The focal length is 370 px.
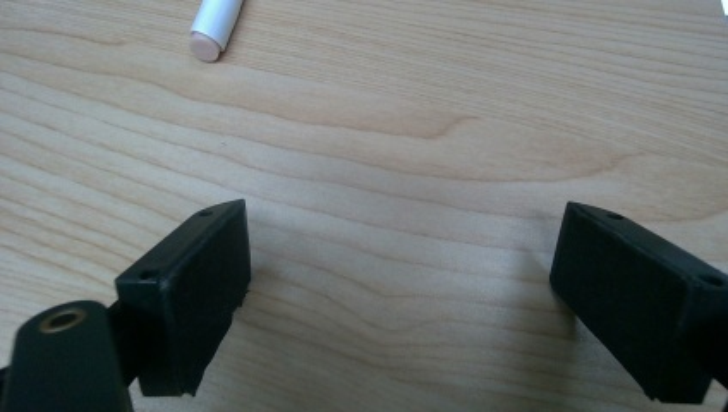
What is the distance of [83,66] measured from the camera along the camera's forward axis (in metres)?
0.139

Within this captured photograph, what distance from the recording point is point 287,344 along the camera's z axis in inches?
3.93

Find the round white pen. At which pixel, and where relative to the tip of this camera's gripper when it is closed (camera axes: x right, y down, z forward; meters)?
(213,26), offset (-0.063, -0.071, 0.021)

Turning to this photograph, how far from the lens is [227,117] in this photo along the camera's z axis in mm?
128

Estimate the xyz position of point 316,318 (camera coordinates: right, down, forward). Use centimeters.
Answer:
(-1.3, 3.1, 10.2)

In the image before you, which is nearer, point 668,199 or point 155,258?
point 155,258

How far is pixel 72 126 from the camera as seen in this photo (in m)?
0.126

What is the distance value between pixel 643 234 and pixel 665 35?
12.1cm

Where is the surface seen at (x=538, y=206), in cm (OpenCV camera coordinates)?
(5.5, 0.0, 11.7)

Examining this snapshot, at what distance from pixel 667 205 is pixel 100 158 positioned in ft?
0.597

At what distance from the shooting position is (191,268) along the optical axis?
2.61 inches

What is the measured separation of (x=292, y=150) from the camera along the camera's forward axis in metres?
0.123

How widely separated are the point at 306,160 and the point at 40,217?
0.266 ft

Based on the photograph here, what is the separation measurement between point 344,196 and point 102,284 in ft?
0.240

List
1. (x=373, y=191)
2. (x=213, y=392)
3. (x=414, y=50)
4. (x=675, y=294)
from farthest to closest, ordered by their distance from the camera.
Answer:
(x=414, y=50), (x=373, y=191), (x=213, y=392), (x=675, y=294)

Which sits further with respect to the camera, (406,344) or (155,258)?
(406,344)

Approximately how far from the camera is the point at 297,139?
0.124 metres

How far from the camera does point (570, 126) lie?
0.423 feet
